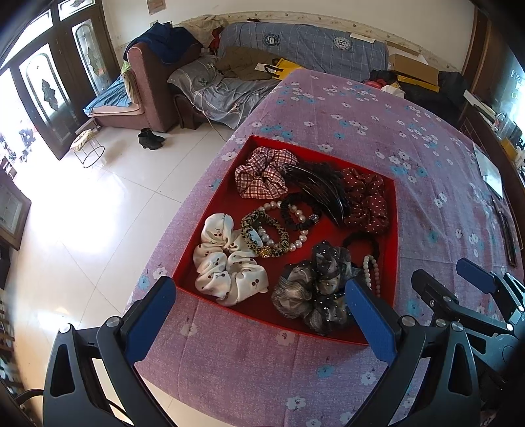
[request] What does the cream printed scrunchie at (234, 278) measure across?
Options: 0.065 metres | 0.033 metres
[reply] 0.065 metres
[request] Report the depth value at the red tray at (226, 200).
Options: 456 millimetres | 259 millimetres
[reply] 259 millimetres
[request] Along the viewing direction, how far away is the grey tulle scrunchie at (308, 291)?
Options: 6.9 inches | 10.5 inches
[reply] 6.9 inches
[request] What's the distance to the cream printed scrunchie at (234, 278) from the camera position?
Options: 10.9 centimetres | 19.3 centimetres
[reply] 19.3 centimetres
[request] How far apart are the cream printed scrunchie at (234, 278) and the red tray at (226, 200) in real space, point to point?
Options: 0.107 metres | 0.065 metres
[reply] 0.107 metres
